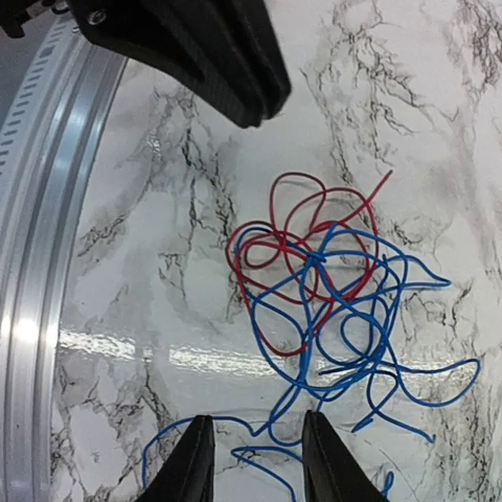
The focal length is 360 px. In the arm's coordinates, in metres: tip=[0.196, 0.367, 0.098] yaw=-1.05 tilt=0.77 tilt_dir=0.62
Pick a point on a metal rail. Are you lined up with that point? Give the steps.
Metal rail: at (14, 293)
Going straight down, the gripper lands at: (275, 398)
Error right in the image ≈ -0.187 m
Error up in the image ≈ 0.060 m
Image right, in the arm's axes = (cos(yaw), sin(yaw)) = (cos(-1.05), sin(-1.05)) = (0.498, -0.867)
Image up, in the arm's axes = (-sin(yaw), cos(yaw)) = (0.867, 0.498)
Move = error right × image right + error up × image up = -0.187 × (0.498, -0.867) + 0.060 × (0.867, 0.498) = (-0.041, 0.192) m
New position = tip + move = (0.196, 0.367) + (-0.041, 0.192) = (0.155, 0.559) m
Length of the move = √((-0.041)² + 0.192²) = 0.196 m
Lined up (within 0.02 m)? 0.196 ≥ 0.02, so no
